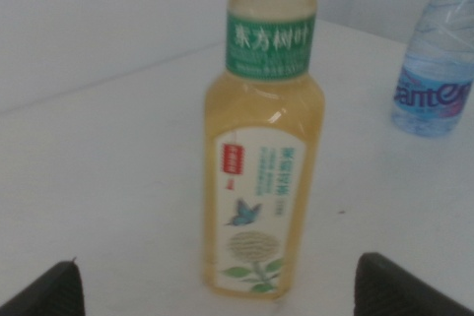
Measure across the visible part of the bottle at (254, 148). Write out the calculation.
Physical size ≈ 5.6 cm
Edges: (205, 148), (315, 149)
Size in pixels = √((315 - 205)² + (149 - 148)²) = 110 px
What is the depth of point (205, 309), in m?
0.282
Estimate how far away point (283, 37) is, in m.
0.196
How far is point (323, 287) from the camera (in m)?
0.296
